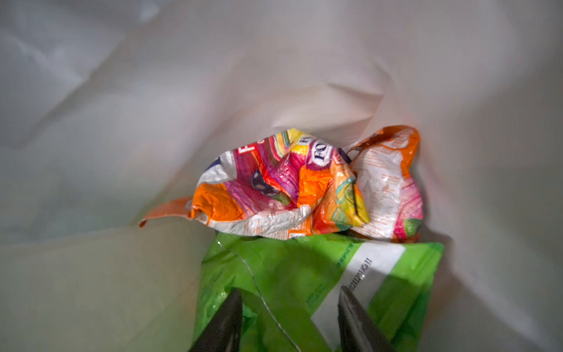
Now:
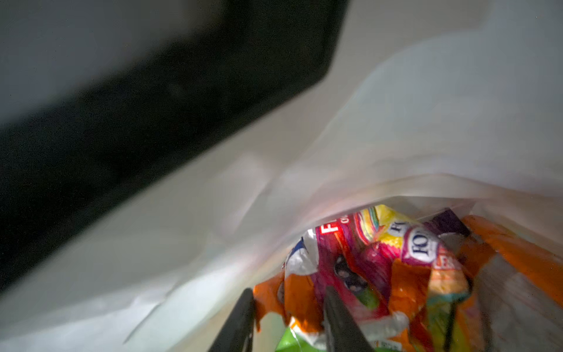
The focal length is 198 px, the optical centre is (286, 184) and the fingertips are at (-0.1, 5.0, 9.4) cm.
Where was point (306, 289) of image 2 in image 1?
[219, 193]
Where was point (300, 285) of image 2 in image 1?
[212, 190]
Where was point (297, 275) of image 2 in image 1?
[210, 184]
